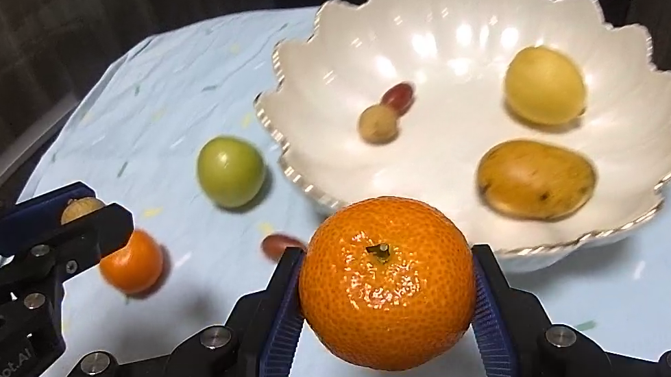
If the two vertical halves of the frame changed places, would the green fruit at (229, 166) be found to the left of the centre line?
No.
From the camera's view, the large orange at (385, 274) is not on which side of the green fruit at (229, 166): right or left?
Left.
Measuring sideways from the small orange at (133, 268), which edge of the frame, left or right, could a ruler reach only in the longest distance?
Right.
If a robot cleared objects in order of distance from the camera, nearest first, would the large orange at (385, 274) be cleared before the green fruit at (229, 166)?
Yes.
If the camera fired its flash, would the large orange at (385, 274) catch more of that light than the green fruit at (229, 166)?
Yes.
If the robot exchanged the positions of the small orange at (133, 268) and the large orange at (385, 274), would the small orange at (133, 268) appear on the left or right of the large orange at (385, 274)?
Right.
